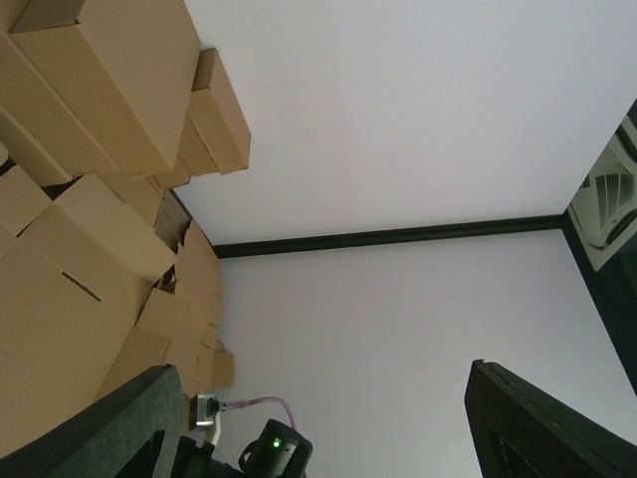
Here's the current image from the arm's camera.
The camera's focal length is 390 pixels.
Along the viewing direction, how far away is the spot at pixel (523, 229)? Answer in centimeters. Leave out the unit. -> 105.2
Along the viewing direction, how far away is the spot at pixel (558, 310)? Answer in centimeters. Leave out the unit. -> 93.6
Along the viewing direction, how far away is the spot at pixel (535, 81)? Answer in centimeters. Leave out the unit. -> 68.9
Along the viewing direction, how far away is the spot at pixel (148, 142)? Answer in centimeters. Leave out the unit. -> 42.7
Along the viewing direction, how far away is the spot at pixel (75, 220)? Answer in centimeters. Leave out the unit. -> 52.5
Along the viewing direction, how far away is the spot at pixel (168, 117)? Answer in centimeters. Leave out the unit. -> 46.9
